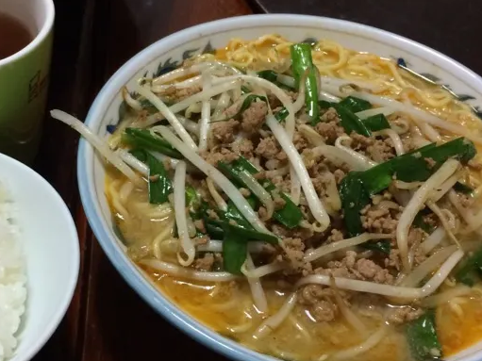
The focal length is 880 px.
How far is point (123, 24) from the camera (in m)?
0.47
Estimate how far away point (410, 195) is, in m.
0.36
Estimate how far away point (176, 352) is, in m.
0.34
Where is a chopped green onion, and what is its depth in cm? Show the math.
Location: (399, 170)
Endpoints: (341, 205), (467, 139)
Span in the image = sqrt((467 - 341)^2 + (205 - 139)^2) = 142 px
Physical span: about 5.7 cm
Distance from the camera = focal length * physical span / span in the image = 880 * 5.7 / 142 = 35.3 cm
